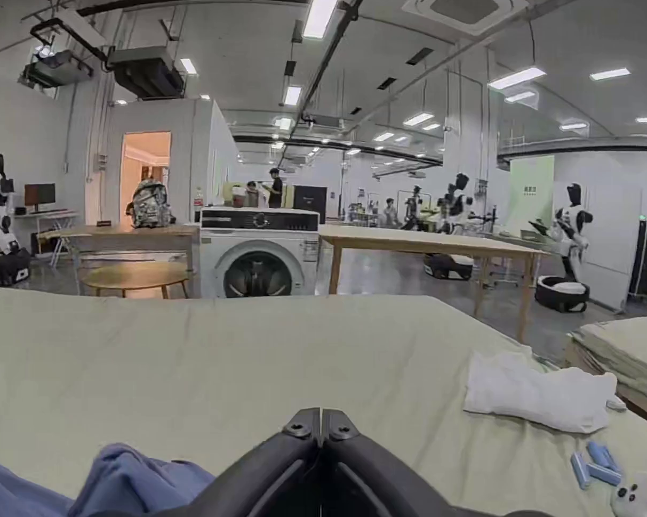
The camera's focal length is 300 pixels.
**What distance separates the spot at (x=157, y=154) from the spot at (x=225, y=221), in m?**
approx. 6.33 m

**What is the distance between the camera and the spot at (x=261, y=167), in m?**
approx. 7.80 m

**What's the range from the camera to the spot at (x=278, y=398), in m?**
approx. 0.46 m

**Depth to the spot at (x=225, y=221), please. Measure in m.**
approx. 1.40 m

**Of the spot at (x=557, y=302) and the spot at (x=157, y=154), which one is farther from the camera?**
the spot at (x=157, y=154)

